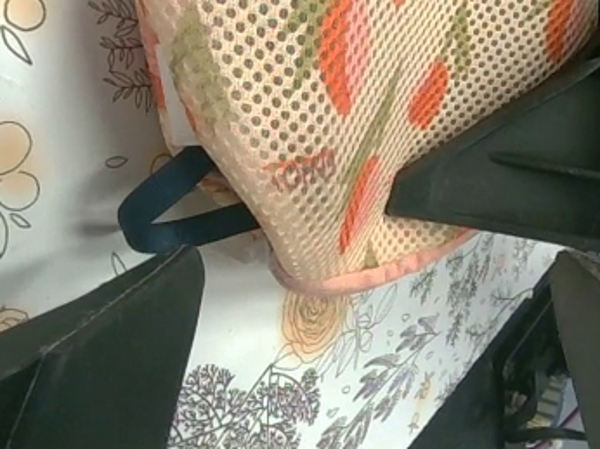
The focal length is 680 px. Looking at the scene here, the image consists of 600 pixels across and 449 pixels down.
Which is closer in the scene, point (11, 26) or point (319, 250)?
point (11, 26)

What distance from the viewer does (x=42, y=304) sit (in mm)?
164

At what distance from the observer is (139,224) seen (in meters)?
0.157

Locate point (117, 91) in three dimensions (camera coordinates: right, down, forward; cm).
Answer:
(-4.4, -3.2, 16.8)

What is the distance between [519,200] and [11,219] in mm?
145

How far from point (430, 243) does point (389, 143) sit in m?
0.041

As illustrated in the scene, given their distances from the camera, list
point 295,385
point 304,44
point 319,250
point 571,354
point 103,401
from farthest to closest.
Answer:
point 295,385
point 319,250
point 304,44
point 571,354
point 103,401

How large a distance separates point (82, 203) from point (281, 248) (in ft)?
0.173

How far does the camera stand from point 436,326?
32.9 cm

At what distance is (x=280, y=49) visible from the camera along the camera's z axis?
0.154m

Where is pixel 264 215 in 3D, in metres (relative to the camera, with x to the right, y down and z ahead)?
(-0.009, -0.002, 0.177)

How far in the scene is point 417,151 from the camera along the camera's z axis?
0.211m

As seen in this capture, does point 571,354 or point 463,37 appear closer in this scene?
point 571,354

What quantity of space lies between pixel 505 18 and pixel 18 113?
14.0cm

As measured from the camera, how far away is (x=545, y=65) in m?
0.212

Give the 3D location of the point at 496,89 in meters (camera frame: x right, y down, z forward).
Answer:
(0.063, -0.043, 0.211)

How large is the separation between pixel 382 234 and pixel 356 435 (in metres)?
0.112

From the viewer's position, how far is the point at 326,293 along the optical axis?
206 mm

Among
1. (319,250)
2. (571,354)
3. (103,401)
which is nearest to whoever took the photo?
(103,401)

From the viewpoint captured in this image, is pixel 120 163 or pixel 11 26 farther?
pixel 120 163

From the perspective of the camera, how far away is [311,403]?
25.6cm

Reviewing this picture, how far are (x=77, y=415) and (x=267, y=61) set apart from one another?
8.6 cm

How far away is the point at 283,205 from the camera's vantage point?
0.177m
